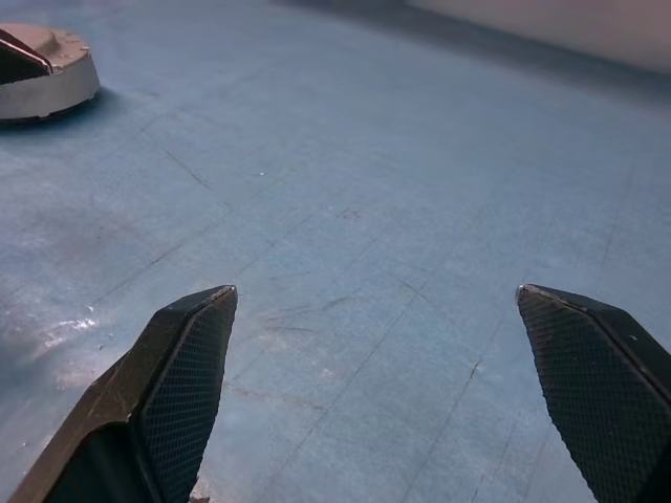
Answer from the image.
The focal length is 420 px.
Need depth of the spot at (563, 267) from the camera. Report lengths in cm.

Roughly 21.5 centimeters.

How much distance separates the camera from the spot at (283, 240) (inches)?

The camera is 8.5 inches from the spot at (283, 240).

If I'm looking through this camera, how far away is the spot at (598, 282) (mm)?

It's about 209 millimeters away.

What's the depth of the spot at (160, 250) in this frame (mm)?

I'd estimate 206 millimeters.

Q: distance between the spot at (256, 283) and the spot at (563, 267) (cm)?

About 15.7 centimeters.

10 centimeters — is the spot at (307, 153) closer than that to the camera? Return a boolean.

false

